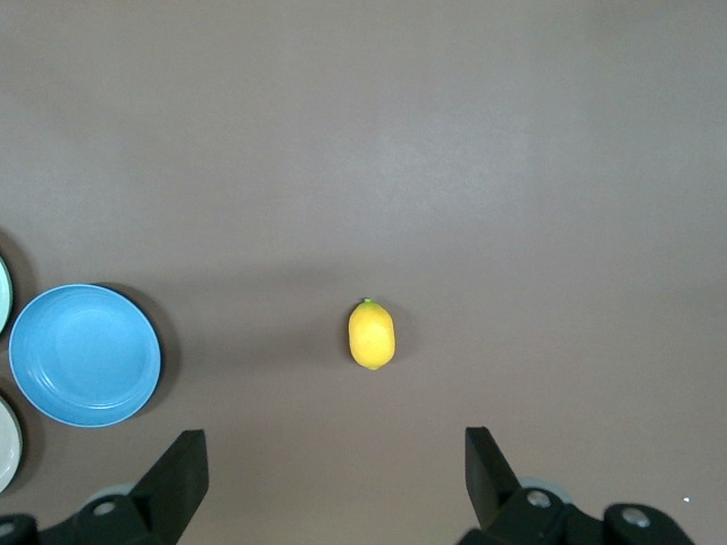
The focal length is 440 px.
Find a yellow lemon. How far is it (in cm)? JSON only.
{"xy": [372, 334], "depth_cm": 54.9}
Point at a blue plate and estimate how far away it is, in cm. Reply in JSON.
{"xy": [85, 355], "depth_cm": 59.9}
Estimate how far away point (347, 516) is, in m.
0.646
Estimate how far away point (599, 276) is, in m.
0.604
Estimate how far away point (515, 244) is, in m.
0.597
